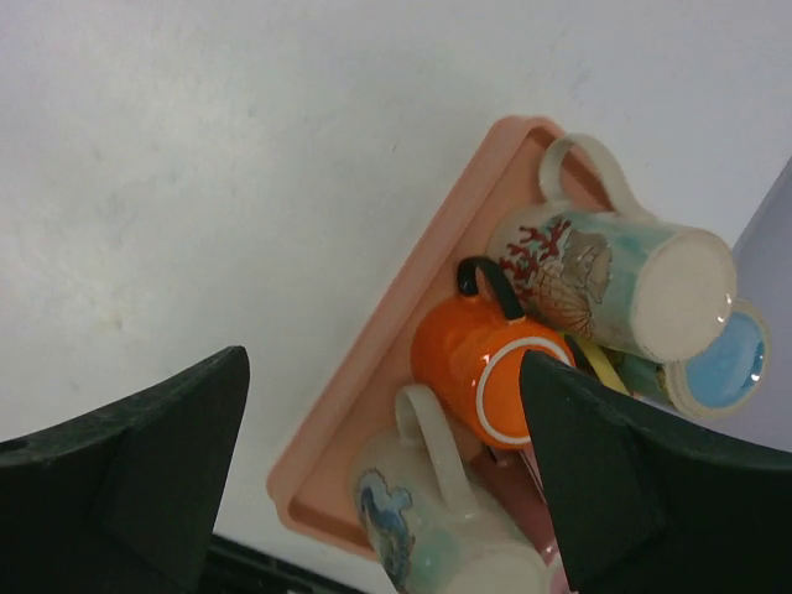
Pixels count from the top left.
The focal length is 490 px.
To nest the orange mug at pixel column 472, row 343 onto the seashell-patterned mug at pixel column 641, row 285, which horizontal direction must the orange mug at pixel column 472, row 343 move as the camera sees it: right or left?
right
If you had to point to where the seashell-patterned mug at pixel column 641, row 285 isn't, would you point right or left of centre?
left
